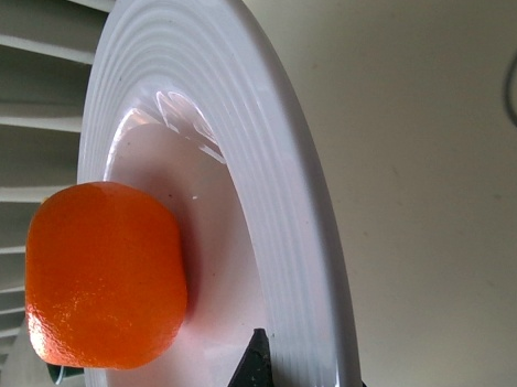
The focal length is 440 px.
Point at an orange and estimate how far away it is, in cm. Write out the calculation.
Position in the image: (105, 273)
Endpoints: (106, 182), (106, 366)
Span in pixels = 366 - 182 = 184 px
True span ≈ 6.5 cm
Depth = focal length * true span / span in pixels = 440 * 6.5 / 184 = 15.5 cm
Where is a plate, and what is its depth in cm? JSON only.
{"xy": [195, 149], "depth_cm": 14.7}
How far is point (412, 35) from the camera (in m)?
0.160
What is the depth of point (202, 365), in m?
0.172
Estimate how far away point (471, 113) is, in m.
0.142
